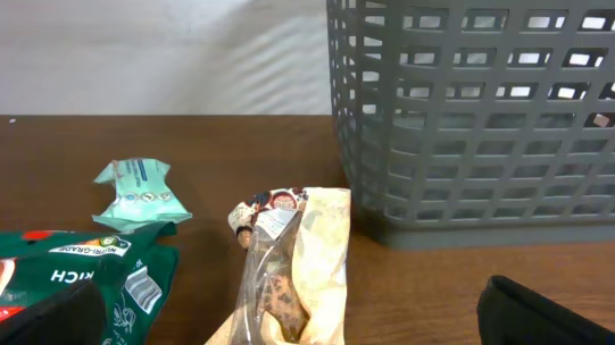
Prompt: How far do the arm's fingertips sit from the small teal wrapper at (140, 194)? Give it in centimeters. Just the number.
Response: 30.0

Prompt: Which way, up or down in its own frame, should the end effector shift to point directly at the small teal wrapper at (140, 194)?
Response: down

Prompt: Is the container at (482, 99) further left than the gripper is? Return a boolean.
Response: False

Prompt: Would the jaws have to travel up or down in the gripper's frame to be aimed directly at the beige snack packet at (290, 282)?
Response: down

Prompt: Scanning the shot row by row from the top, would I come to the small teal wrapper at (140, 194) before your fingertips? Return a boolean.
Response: True

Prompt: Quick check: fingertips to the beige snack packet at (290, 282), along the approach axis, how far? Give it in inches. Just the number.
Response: 4.5

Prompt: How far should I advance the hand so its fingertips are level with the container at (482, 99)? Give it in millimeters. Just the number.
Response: 172

